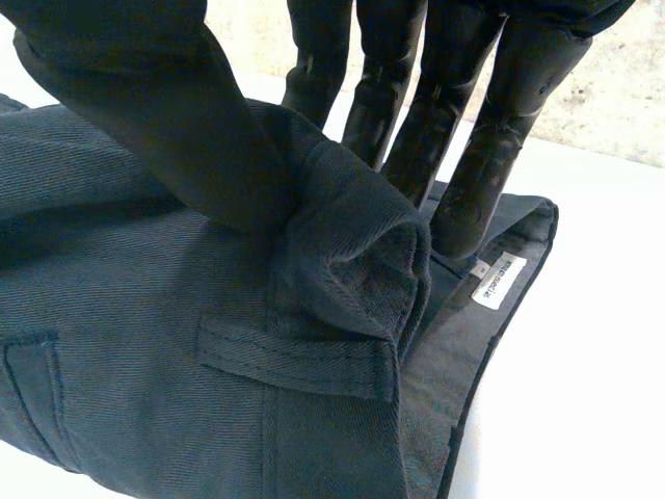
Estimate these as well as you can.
How far back from the lens is the spot at pixel x=570, y=273?
288 millimetres.
How much further from the lens than the spot at pixel x=652, y=376 is the spot at pixel x=488, y=261?
76 millimetres.
400 millimetres: is the spot at pixel x=631, y=290 farther than that from the camera? True or false?
False.
What depth does the camera see the spot at pixel x=559, y=157 at?
553 millimetres.
The spot at pixel x=516, y=473 vs the spot at pixel x=621, y=68: is the first one nearer the camera? True or false?
True.
Using depth, how far is the spot at pixel x=559, y=157 from the spot at pixel x=516, y=473?
505 millimetres.
